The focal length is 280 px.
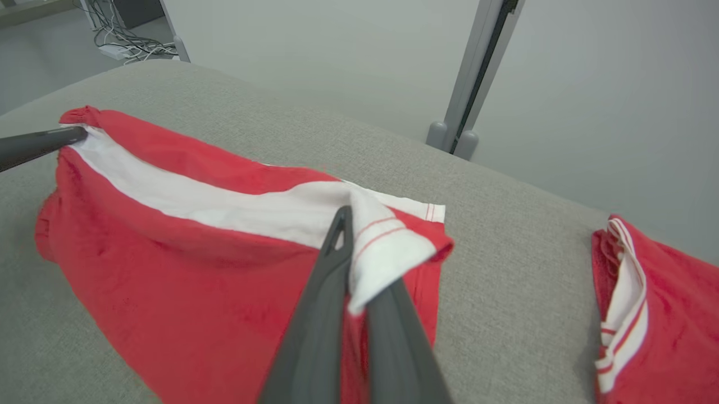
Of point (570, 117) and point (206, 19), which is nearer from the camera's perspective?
point (570, 117)

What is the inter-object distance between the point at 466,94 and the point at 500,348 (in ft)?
1.638

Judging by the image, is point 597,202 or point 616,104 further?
point 597,202

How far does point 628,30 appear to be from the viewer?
0.372 metres

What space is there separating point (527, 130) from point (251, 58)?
0.764 meters

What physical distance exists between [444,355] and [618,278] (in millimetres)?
159

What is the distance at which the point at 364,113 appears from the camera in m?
0.720

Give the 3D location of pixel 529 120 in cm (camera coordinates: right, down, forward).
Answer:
(33.1, -14.7, 52.4)

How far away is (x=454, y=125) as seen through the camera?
614 mm

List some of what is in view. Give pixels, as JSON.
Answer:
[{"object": "red cloth", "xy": [185, 269]}]

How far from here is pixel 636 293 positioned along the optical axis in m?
0.199

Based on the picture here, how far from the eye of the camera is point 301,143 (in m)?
0.345

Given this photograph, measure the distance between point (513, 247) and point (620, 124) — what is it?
0.390 m

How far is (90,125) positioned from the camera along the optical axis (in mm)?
205

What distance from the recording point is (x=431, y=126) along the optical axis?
0.633 meters

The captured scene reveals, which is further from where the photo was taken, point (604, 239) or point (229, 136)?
point (229, 136)

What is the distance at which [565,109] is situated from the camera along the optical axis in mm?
479

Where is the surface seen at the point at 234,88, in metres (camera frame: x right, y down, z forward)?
(-0.204, -0.181, 0.455)
